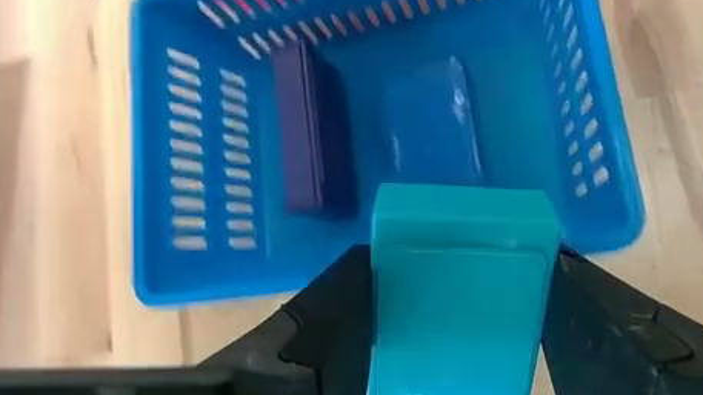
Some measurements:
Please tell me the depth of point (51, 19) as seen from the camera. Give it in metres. 0.286
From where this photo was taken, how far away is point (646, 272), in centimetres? 15.9
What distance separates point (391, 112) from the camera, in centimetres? 19.8
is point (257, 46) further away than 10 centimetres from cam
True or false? True.
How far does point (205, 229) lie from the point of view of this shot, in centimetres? 18.8
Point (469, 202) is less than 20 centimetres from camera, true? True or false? True.
